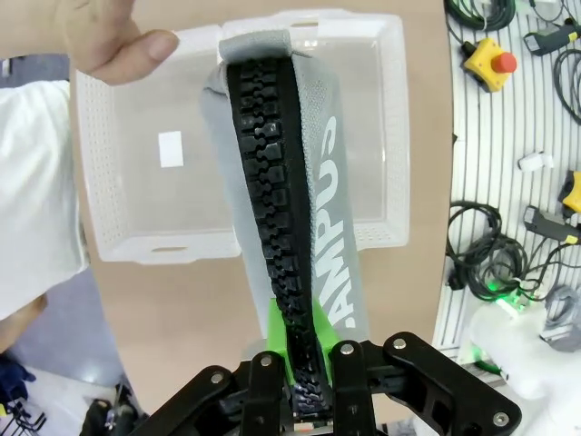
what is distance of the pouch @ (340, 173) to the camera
approx. 0.150 metres
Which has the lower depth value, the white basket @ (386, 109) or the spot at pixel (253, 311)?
the white basket @ (386, 109)
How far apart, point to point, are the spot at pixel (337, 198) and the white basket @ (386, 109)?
approx. 0.318 metres
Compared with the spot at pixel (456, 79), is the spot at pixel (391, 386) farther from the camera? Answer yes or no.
no
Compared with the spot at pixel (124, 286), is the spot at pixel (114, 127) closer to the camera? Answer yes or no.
yes
